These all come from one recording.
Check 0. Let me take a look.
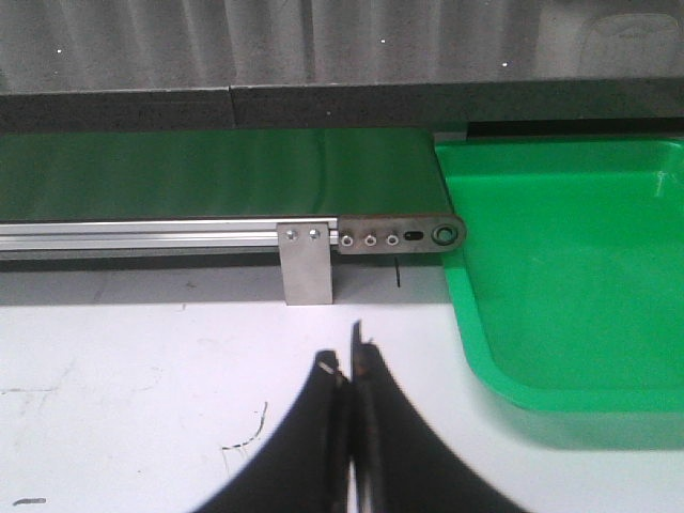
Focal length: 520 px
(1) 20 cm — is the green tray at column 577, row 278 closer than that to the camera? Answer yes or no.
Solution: no
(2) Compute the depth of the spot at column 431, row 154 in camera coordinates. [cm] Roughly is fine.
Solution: 41 cm
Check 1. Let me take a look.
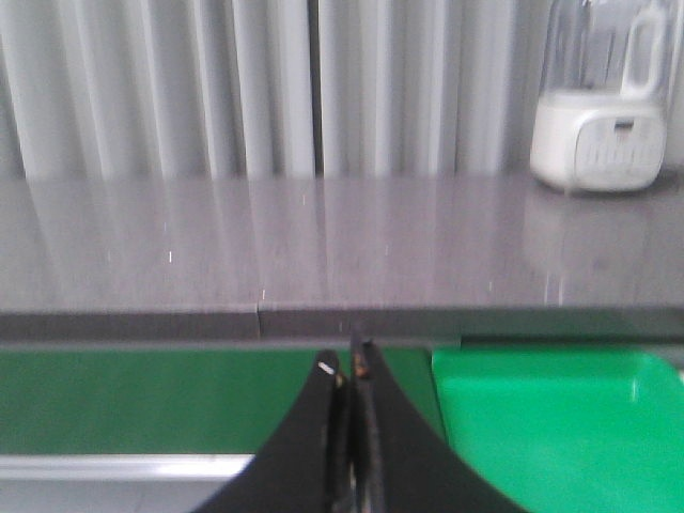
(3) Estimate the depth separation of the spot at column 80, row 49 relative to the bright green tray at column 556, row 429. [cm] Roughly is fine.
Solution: 59 cm
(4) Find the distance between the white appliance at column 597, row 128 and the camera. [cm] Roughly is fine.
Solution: 89 cm
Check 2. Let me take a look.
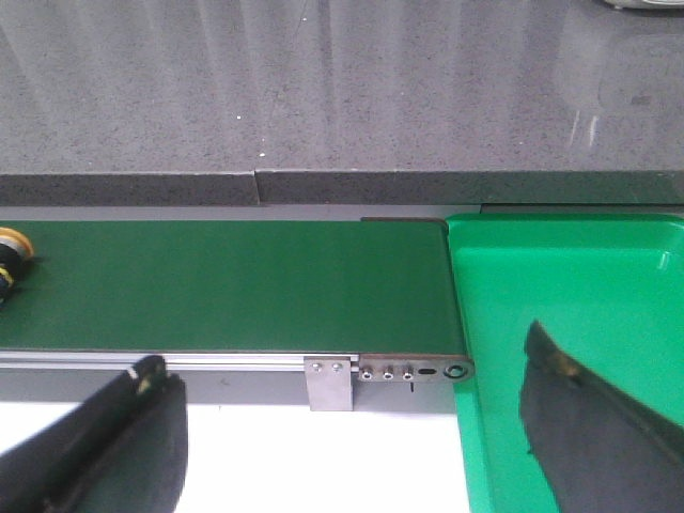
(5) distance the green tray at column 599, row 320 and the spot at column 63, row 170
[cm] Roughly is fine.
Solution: 52 cm
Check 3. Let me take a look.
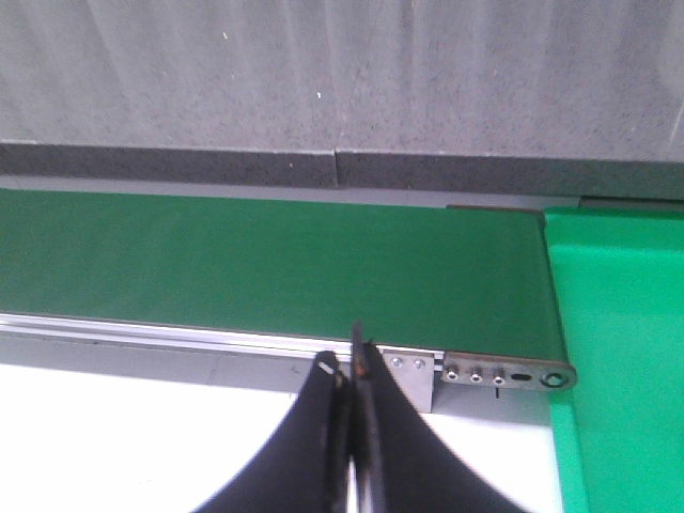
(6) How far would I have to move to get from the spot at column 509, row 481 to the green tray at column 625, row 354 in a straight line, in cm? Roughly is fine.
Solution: 15 cm
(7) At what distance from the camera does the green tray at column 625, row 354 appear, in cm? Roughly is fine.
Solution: 41 cm
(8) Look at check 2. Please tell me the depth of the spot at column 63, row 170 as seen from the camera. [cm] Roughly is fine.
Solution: 51 cm
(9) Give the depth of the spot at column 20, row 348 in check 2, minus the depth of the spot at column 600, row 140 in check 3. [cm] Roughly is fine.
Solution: -8 cm
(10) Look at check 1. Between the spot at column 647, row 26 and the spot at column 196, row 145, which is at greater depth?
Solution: the spot at column 196, row 145
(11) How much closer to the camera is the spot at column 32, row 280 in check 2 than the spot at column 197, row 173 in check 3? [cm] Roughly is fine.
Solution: 8 cm
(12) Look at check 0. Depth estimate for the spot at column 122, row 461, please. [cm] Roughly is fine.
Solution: 28 cm
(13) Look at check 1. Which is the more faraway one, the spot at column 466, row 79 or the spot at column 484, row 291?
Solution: the spot at column 466, row 79
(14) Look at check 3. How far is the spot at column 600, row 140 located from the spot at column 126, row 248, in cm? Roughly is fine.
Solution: 41 cm
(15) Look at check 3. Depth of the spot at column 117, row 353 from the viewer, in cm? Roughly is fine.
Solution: 44 cm
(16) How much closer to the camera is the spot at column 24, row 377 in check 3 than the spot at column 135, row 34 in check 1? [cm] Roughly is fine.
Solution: 67 cm
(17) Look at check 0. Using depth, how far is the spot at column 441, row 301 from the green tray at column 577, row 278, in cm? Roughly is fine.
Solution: 10 cm
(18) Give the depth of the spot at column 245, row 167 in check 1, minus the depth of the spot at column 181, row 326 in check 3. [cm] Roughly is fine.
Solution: 85 cm
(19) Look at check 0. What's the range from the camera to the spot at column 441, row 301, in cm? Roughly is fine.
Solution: 37 cm
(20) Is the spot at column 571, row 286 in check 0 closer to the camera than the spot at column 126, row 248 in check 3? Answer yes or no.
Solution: yes
